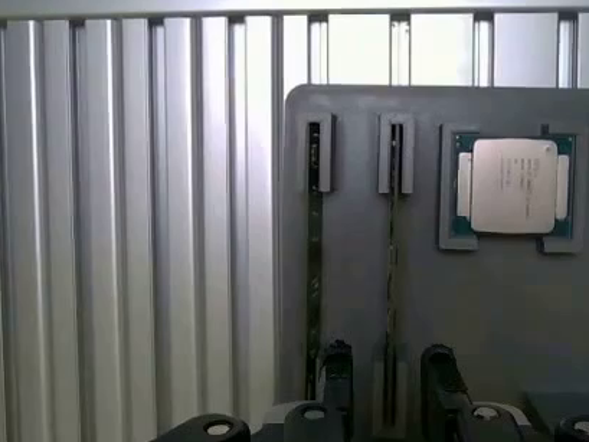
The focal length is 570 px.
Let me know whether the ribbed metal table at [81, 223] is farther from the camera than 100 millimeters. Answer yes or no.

Yes

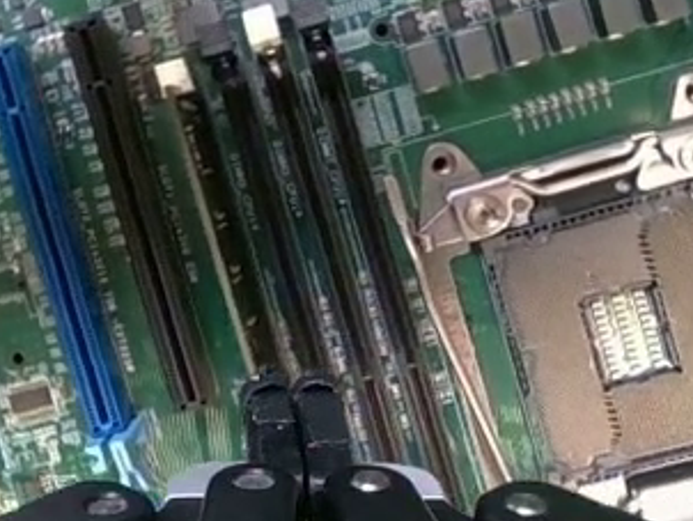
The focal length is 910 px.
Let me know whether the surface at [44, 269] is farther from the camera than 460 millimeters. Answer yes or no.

No

